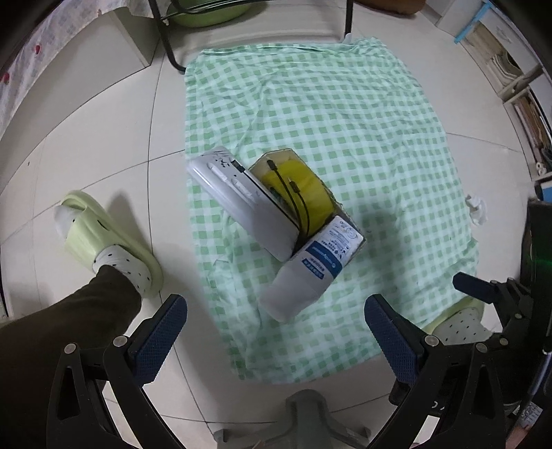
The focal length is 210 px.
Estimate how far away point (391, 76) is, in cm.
34.2
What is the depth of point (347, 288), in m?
0.319
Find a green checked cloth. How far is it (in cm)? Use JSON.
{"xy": [347, 106], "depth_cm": 34.0}
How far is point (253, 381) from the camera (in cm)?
31.2
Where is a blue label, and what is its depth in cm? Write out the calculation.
Position in the image: (324, 255)
Edges: (311, 243), (340, 271)
Size in the image = √((340 − 311)² + (271 − 243)²) = 40 px
Physical size ≈ 4.0 cm
Depth = focal length × physical size ÷ size in the image = 210 × 4.0 ÷ 40 = 21.0 cm
